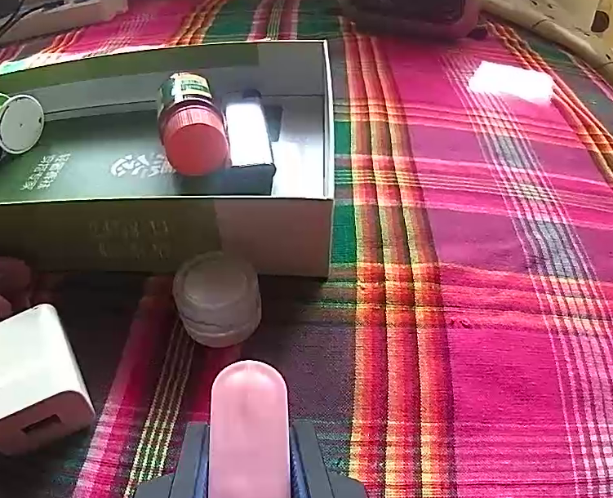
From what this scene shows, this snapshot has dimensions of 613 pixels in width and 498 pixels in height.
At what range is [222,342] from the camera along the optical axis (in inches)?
6.23

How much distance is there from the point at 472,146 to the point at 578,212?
6.7 centimetres

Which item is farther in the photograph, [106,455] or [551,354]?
[551,354]

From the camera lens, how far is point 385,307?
0.567 ft

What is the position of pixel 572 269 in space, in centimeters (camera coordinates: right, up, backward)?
(11.1, -0.5, -18.9)

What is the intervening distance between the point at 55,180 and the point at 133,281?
0.093m

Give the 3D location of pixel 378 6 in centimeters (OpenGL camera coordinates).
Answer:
(6.3, 20.0, -37.7)

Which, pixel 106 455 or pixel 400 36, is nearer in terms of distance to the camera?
pixel 106 455

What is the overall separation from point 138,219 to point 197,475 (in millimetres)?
99

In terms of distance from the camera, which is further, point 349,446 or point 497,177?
point 497,177

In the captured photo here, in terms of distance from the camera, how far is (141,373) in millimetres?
152

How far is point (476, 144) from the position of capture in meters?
0.259

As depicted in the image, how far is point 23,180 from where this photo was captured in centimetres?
23.4

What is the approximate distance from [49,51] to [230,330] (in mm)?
394

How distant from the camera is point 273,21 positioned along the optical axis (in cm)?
41.8

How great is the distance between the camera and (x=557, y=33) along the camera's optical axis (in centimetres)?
41.5

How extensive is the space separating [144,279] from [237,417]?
92mm

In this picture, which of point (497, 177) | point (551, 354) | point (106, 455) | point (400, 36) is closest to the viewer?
point (106, 455)

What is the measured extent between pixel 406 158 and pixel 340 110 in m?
0.058

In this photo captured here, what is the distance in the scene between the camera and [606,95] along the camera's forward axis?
33.7 cm

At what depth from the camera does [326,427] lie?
0.139m

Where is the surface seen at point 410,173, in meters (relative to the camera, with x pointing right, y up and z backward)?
(0.049, 0.036, -0.235)

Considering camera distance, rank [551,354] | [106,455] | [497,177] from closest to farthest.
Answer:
[106,455]
[551,354]
[497,177]
